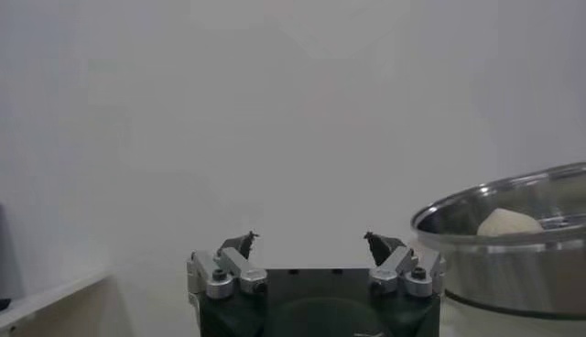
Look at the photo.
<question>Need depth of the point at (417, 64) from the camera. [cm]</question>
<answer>Roughly 64.1 cm.</answer>
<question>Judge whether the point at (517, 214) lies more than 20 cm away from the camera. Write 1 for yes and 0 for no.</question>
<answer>1</answer>
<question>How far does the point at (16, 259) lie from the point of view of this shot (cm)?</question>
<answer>Roughly 69.3 cm.</answer>
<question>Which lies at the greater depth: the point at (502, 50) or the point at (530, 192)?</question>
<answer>The point at (502, 50).</answer>
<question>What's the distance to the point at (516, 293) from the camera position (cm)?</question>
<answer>Roughly 25.4 cm.</answer>
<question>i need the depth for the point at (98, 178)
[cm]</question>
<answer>Roughly 67.6 cm.</answer>
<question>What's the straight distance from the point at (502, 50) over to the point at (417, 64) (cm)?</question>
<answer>Roughly 18.9 cm.</answer>
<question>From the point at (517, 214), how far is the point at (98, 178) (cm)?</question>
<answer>Roughly 79.2 cm.</answer>
